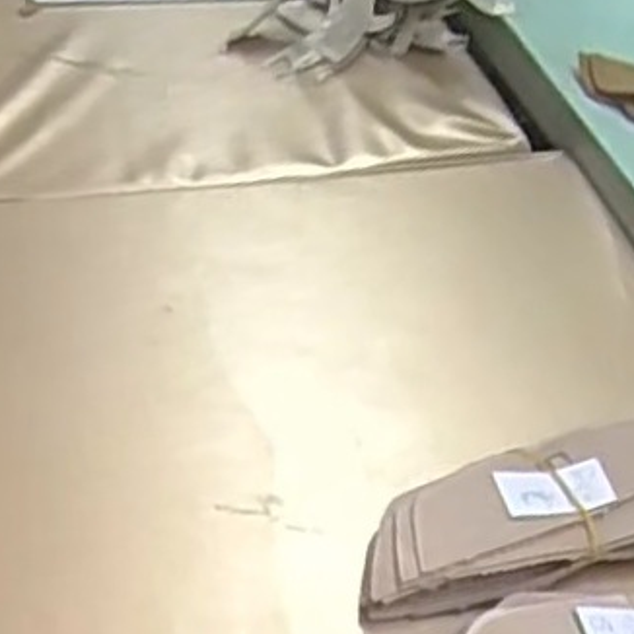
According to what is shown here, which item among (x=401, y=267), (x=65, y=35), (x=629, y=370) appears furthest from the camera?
(x=65, y=35)

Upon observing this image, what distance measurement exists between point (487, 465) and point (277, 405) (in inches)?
4.53

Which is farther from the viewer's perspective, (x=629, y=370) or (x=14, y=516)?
(x=629, y=370)

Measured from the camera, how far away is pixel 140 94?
87.1 centimetres

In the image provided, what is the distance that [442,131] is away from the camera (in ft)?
2.795

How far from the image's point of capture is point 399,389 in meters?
0.653

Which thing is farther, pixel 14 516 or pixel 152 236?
pixel 152 236

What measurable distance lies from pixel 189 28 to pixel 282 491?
470 millimetres

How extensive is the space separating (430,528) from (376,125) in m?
0.361

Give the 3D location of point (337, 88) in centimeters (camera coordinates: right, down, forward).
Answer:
(1.3, -16.1, 89.2)

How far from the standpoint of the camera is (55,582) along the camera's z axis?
0.540 metres

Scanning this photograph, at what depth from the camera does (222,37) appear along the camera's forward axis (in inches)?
36.75

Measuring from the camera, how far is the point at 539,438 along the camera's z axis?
609 millimetres

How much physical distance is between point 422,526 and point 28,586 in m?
0.180

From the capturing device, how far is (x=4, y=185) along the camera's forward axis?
2.518 feet

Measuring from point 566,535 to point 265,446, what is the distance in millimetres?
152

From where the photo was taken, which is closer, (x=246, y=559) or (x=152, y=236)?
(x=246, y=559)

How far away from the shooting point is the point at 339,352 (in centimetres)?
66.9

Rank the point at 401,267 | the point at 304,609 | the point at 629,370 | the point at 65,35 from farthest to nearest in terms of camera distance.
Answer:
the point at 65,35
the point at 401,267
the point at 629,370
the point at 304,609

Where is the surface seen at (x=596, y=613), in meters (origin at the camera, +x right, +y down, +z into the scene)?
(0.117, 0.125, 0.522)

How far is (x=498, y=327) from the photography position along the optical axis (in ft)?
2.260

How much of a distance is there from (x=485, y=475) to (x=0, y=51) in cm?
52.9

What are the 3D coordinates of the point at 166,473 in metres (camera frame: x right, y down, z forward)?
(-0.074, 0.077, 0.595)
